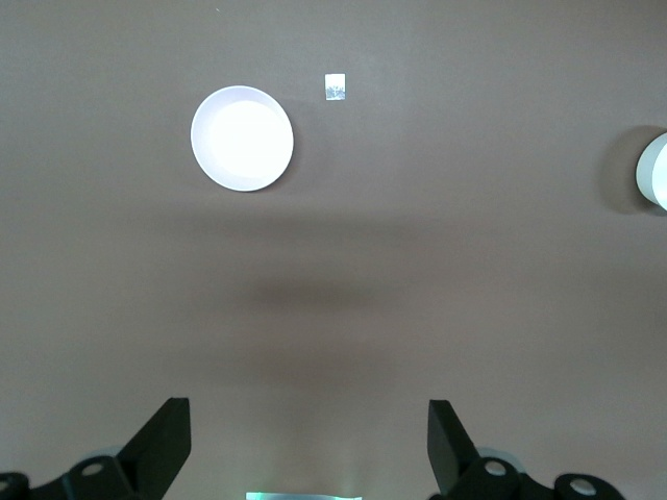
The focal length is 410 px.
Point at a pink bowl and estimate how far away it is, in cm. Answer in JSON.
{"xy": [243, 140], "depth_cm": 51.3}
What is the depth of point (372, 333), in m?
0.596
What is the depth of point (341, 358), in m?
0.607
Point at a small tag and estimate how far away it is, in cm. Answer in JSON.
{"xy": [336, 86], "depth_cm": 49.9}
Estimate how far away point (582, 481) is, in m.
0.096
